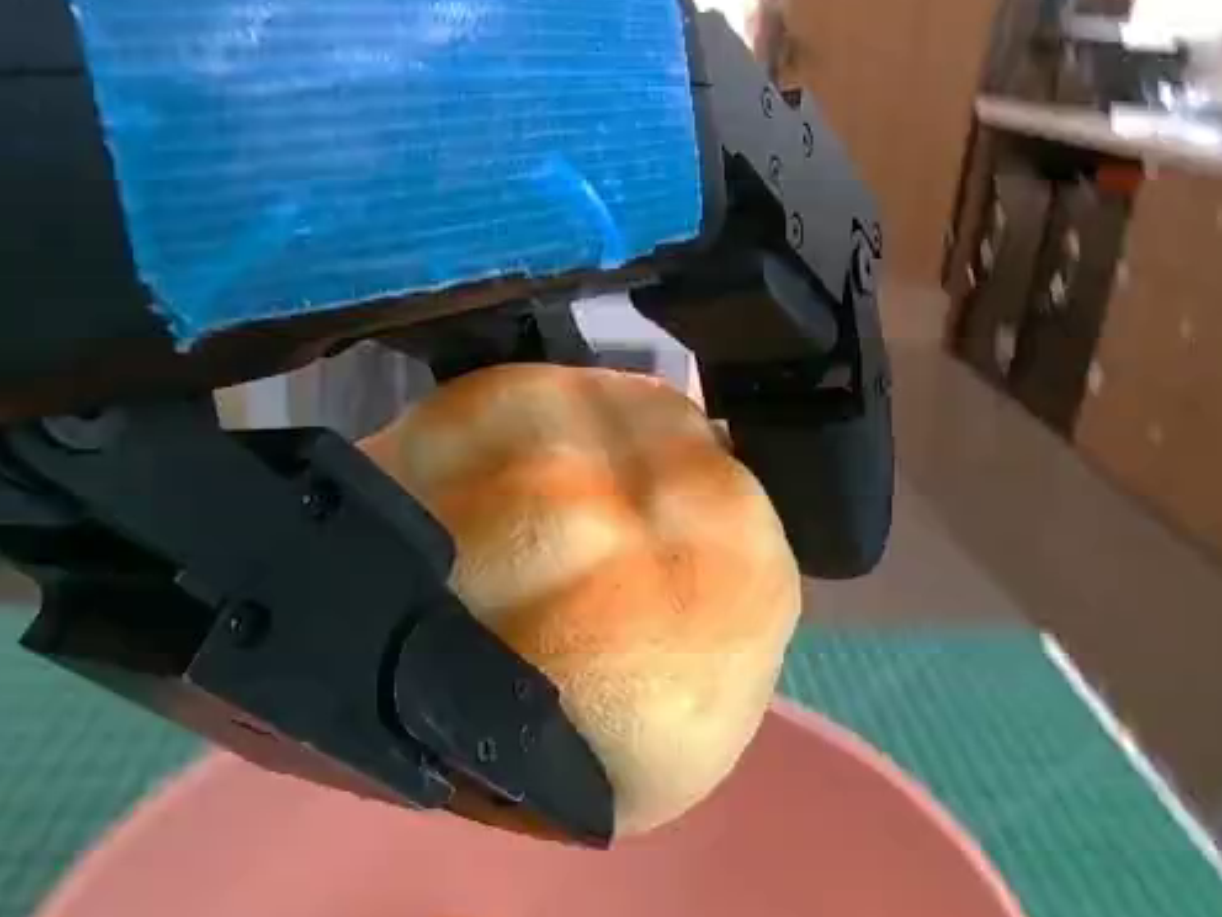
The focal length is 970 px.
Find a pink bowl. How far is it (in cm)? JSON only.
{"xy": [821, 886], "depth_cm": 25.0}
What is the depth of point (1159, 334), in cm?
233.3
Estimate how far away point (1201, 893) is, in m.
0.336
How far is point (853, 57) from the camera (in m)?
3.700
